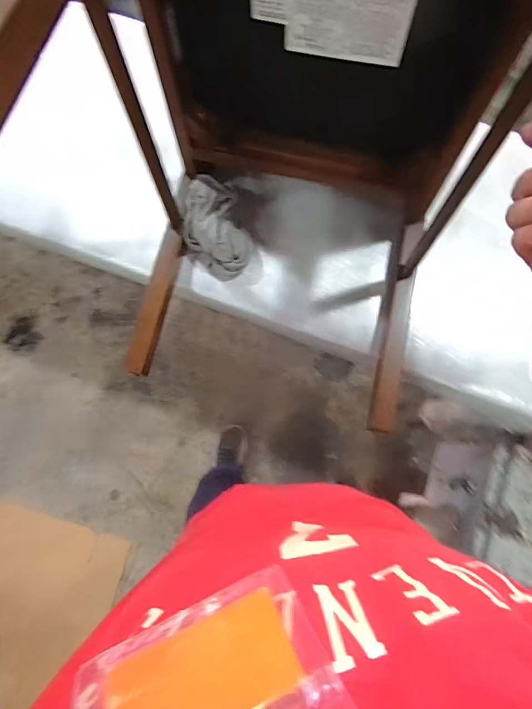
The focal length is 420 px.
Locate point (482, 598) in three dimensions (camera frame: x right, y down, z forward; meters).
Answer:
(0.092, 0.104, 0.179)

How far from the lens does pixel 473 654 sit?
6.21 inches

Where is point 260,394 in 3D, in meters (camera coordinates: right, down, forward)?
(-0.020, 0.137, 1.441)

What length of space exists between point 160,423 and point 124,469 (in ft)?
0.618

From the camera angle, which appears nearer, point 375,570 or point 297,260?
point 375,570

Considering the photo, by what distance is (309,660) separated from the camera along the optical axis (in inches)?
6.60

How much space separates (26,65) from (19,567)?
5.307ft

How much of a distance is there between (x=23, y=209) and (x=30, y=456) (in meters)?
0.901

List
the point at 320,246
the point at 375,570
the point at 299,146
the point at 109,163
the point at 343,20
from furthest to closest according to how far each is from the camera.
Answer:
the point at 109,163, the point at 320,246, the point at 299,146, the point at 343,20, the point at 375,570

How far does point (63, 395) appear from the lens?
1394 millimetres

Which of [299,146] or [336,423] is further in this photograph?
[336,423]

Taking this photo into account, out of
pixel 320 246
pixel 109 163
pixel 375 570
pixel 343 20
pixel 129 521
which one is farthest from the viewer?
pixel 129 521

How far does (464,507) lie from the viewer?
0.891 metres

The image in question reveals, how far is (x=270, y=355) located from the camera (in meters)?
1.441

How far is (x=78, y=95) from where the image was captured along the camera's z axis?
2.549 feet

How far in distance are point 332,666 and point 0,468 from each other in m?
1.565

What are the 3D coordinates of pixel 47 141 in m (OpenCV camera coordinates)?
(-0.414, -0.404, 0.796)

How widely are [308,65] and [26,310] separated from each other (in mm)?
1274

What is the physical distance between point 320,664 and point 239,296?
2.165 feet

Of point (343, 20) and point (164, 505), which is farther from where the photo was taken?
point (164, 505)

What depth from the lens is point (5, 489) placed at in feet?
4.627

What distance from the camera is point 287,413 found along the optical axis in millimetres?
1421

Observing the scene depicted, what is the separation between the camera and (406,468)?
1354 millimetres
